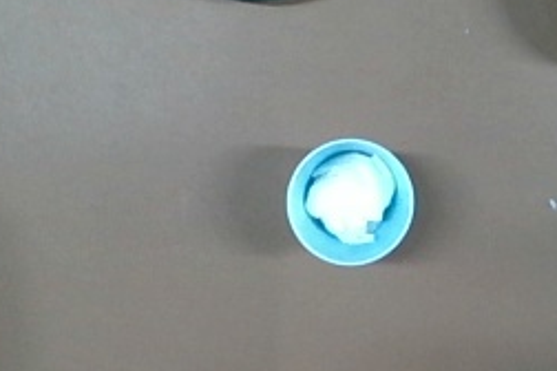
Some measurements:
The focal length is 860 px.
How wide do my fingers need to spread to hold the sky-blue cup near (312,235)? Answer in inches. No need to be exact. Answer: I'd put it at 3 inches.
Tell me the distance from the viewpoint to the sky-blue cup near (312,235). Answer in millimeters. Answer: Depth: 560 millimeters.
